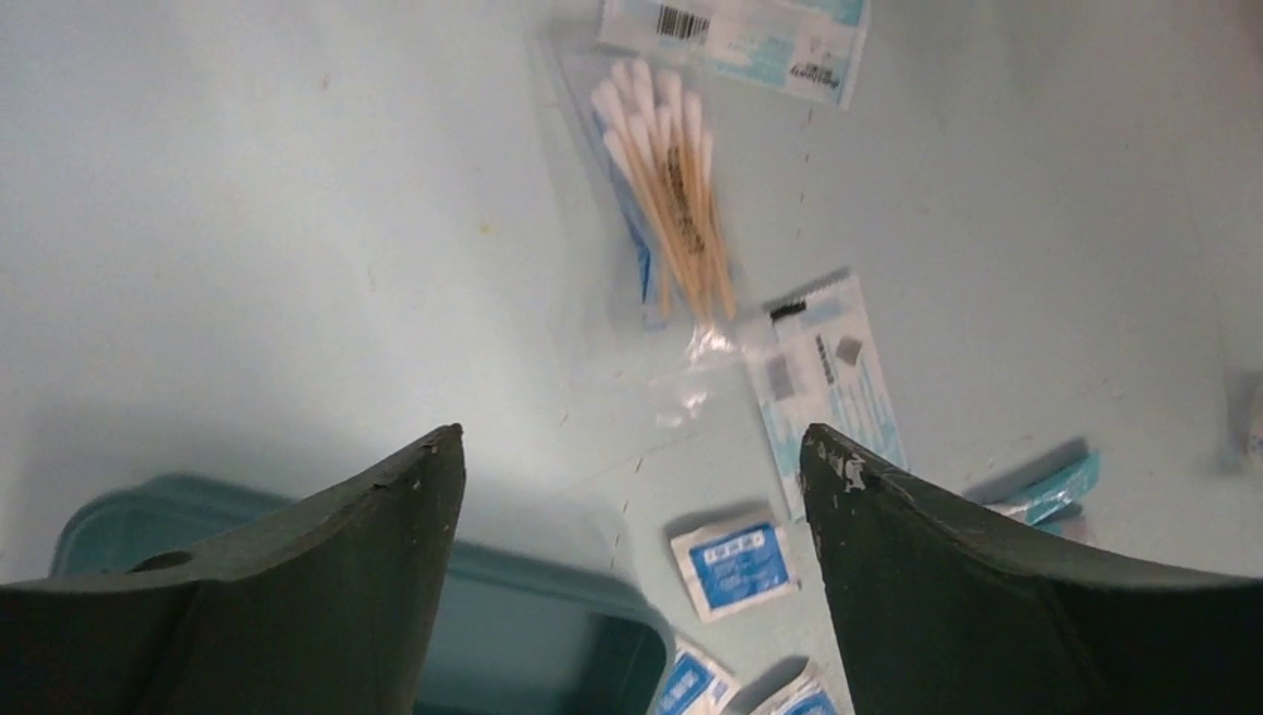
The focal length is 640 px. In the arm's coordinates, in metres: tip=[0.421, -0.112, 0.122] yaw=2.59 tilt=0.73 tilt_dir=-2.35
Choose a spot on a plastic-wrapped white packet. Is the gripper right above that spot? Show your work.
Plastic-wrapped white packet: at (735, 562)
Going straight down, the gripper lands at: (577, 363)
Error right in the image ≈ 0.068 m
Error up in the image ≈ -0.092 m
Image right, in the arm's axes = (cos(yaw), sin(yaw)) = (cos(2.59), sin(2.59)) = (-0.852, 0.524)
Image up, in the arm's axes = (-sin(yaw), cos(yaw)) = (-0.524, -0.852)
Move = error right × image right + error up × image up = 0.068 × (-0.852, 0.524) + (-0.092) × (-0.524, -0.852) = (-0.010, 0.114) m
Goal = tip + move = (0.421, -0.112) + (-0.010, 0.114) = (0.411, 0.002) m
Distance to move = √((-0.010)² + 0.114²) = 0.114 m
Lined up (within 0.02 m)? 0.114 ≥ 0.02, so no
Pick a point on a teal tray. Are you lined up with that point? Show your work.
Teal tray: at (550, 641)
Going straight down, the gripper lands at: (577, 363)
Error right in the image ≈ -0.013 m
Error up in the image ≈ -0.120 m
Image right, in the arm's axes = (cos(yaw), sin(yaw)) = (cos(2.59), sin(2.59)) = (-0.852, 0.524)
Image up, in the arm's axes = (-sin(yaw), cos(yaw)) = (-0.524, -0.852)
Move = error right × image right + error up × image up = -0.013 × (-0.852, 0.524) + (-0.120) × (-0.524, -0.852) = (0.074, 0.095) m
Goal = tip + move = (0.421, -0.112) + (0.074, 0.095) = (0.495, -0.017) m
Distance to move = √(0.074² + 0.095²) = 0.120 m
Lined up (within 0.02 m)? 0.120 ≥ 0.02, so no
